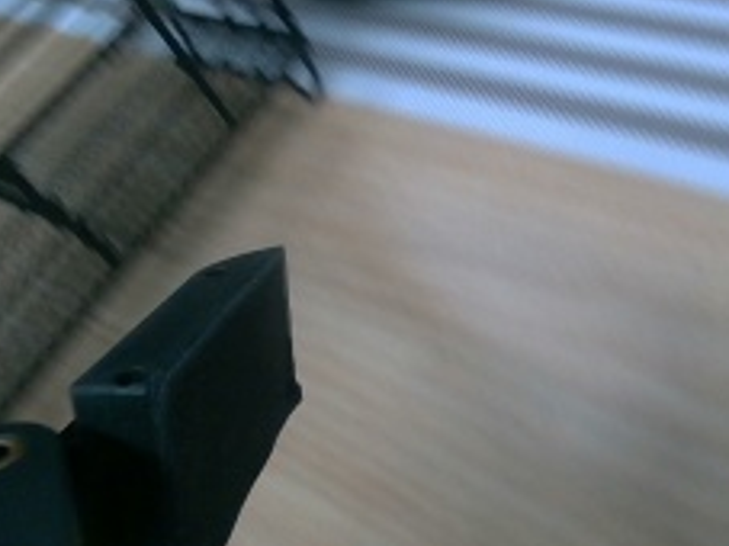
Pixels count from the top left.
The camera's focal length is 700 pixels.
In camera coordinates, pixel (470, 489) has a depth of 18 centimeters.
The camera sees pixel (688, 171) at a depth of 20 centimeters.
Along the viewing axis, pixel (139, 59) lies beyond pixel (483, 531) by 14 centimeters.
In the depth comparison of pixel (698, 300) and pixel (643, 139), the closer one is pixel (698, 300).
